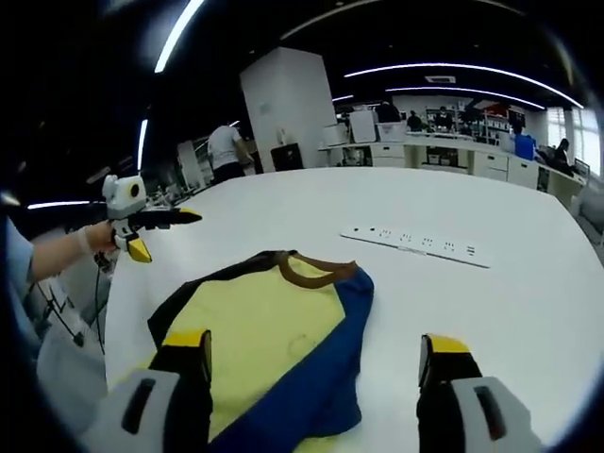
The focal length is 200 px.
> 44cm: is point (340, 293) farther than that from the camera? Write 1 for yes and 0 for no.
0
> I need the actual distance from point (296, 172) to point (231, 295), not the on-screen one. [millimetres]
936mm
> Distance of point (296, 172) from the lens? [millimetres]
1081mm
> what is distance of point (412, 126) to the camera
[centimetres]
426.8cm
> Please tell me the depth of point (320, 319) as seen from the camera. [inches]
8.9in
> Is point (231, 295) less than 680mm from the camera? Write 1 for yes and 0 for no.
1
